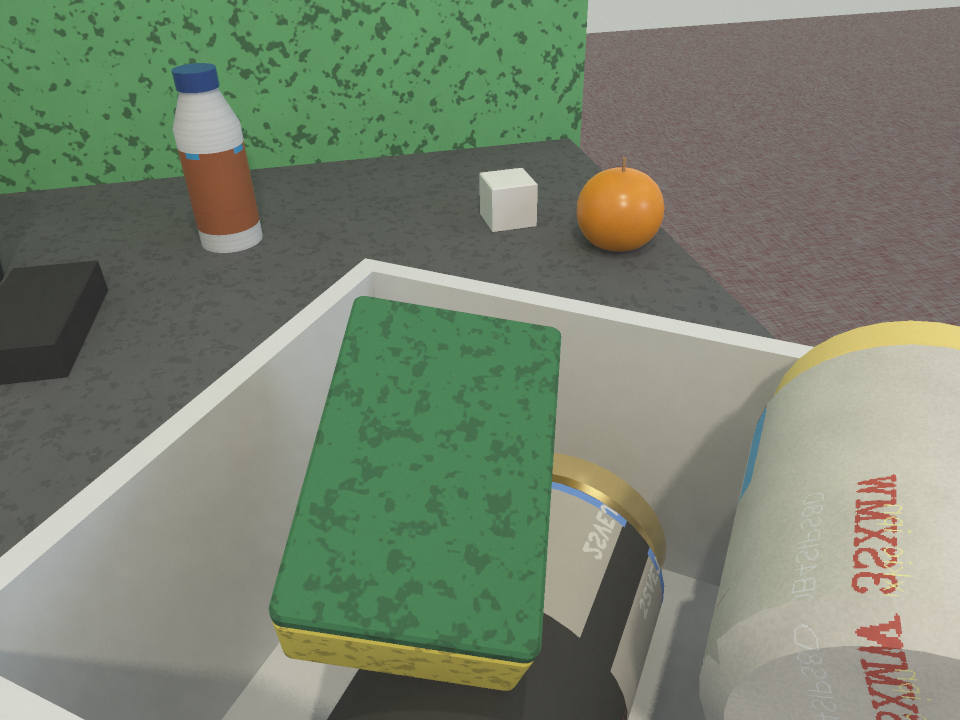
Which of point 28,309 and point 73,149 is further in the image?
point 73,149

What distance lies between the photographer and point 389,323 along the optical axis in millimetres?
211

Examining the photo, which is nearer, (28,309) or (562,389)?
(562,389)

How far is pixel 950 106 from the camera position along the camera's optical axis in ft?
10.501

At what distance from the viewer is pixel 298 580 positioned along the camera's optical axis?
0.548ft

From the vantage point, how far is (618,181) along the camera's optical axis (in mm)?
537

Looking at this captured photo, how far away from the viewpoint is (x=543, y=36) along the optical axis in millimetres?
726

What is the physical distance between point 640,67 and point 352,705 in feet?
13.323

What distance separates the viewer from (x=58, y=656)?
0.634 feet

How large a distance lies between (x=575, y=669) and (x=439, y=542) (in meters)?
0.062

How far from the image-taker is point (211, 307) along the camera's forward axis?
0.515 metres

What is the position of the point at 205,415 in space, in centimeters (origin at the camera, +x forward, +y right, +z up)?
(22.5, -8.2, -1.7)

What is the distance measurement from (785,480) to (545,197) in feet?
1.703

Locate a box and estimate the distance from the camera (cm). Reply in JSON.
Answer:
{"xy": [47, 318], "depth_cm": 45.8}

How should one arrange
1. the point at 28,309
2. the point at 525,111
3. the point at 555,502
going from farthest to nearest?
the point at 525,111 > the point at 28,309 > the point at 555,502

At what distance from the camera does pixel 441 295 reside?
290 millimetres

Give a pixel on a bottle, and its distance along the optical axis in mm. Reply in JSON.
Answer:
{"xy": [214, 162], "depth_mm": 544}

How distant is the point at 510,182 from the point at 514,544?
453mm

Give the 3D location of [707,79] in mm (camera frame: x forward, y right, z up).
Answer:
(3626, 1098, 1354)
